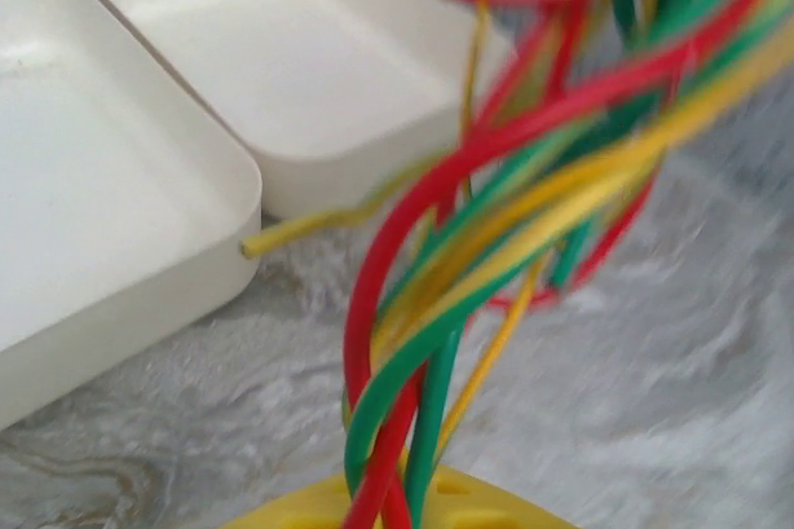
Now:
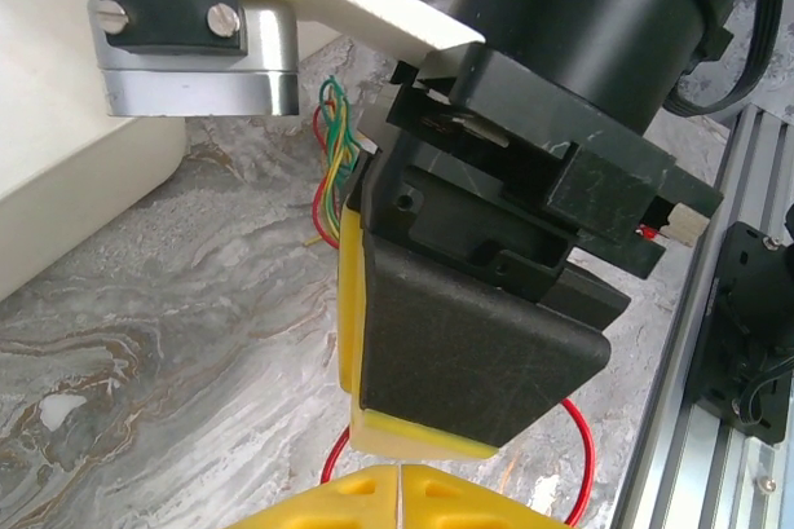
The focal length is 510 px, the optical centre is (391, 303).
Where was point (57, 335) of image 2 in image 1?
[76, 456]
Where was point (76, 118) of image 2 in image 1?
[169, 223]
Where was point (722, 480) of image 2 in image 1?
out of view
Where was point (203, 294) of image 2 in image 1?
[231, 436]
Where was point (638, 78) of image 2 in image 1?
moved
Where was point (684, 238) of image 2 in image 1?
moved
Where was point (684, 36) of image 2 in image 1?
moved
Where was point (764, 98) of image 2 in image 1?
out of view
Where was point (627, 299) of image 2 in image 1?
moved
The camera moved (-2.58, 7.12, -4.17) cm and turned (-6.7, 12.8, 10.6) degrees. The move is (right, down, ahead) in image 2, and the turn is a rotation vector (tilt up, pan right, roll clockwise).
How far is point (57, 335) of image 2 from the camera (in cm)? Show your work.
In image 1: (76, 456)
Lens distortion: small
Corrected for the turn = (76, 456) rotated by (6.7, -12.8, -10.6) degrees = (-56, 488)
Disparity in y = 488 - 335 = 153 px
Pixels from centre = 488 - 303 = 185 px
Depth = (focal length * move down - pixels from centre * move ahead) / disparity = (510 * 7.12 - 185 * (-4.17)) / 153 = (3631.2 - (-771.45)) / 153 = 4402.65 / 153 = 28.8 cm
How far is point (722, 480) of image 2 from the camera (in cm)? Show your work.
In image 1: out of view, so can't triangulate
Estimated depth: about 32.7 cm
